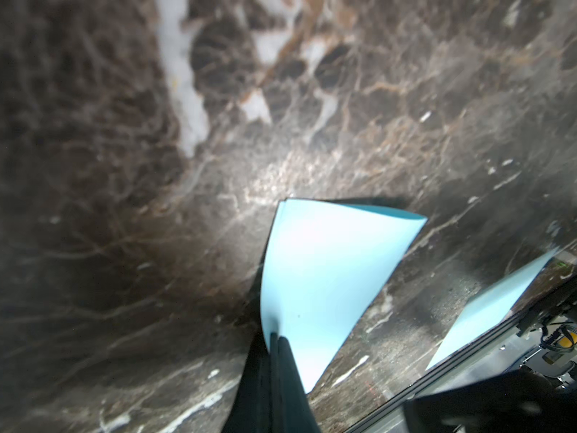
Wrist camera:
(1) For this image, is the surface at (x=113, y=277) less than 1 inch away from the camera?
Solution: no
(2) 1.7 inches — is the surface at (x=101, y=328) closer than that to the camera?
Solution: no
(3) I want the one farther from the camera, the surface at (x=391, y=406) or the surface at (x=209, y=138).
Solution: the surface at (x=391, y=406)
